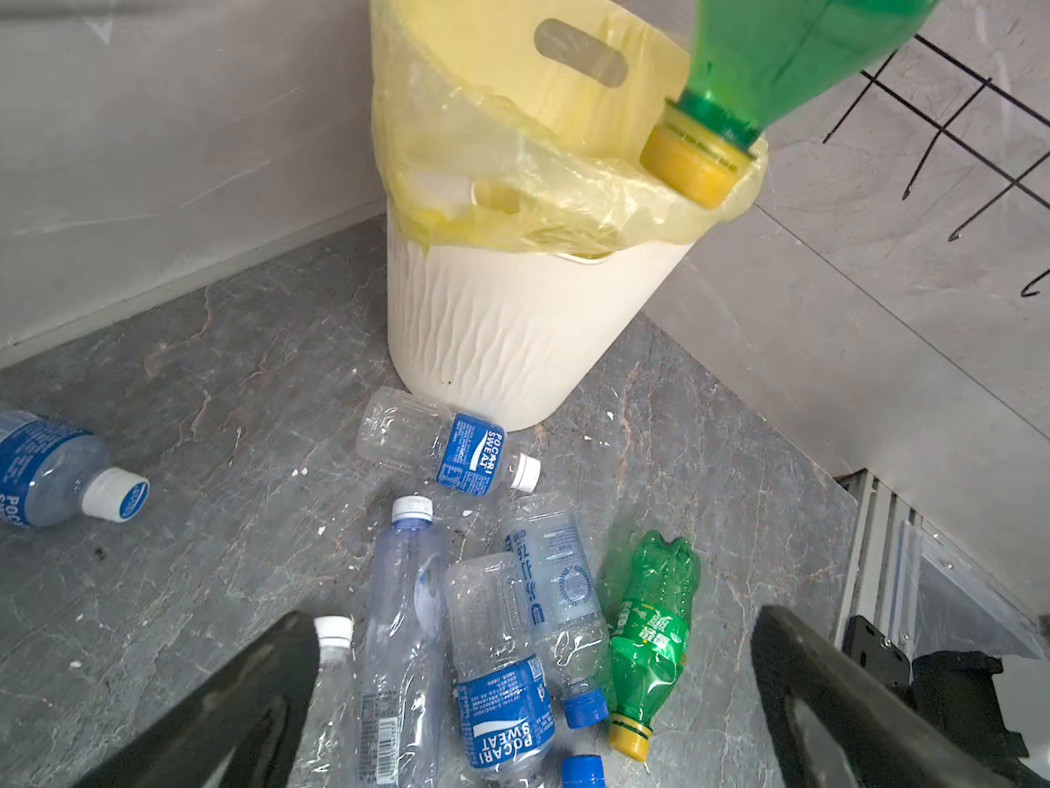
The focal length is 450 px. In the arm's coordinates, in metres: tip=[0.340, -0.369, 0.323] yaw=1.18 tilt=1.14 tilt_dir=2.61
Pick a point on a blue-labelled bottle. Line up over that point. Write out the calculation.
Blue-labelled bottle: pixel (27, 467)
Going straight down, the gripper lands at: (414, 716)
Error right in the image ≈ -0.256 m
Error up in the image ≈ 0.116 m
Image right, in the arm's axes = (cos(yaw), sin(yaw)) = (cos(1.18), sin(1.18)) = (0.381, 0.925)
Image up, in the arm's axes = (-sin(yaw), cos(yaw)) = (-0.925, 0.381)
Move = error right * image right + error up * image up = -0.256 * (0.381, 0.925) + 0.116 * (-0.925, 0.381) = (-0.205, -0.193) m
Target = tip + move = (0.340, -0.369) + (-0.205, -0.193) = (0.135, -0.562) m
Length of the move = sqrt((-0.205)^2 + (-0.193)^2) = 0.282 m
Already lined up (within 0.02 m)? 0.282 >= 0.02, so no
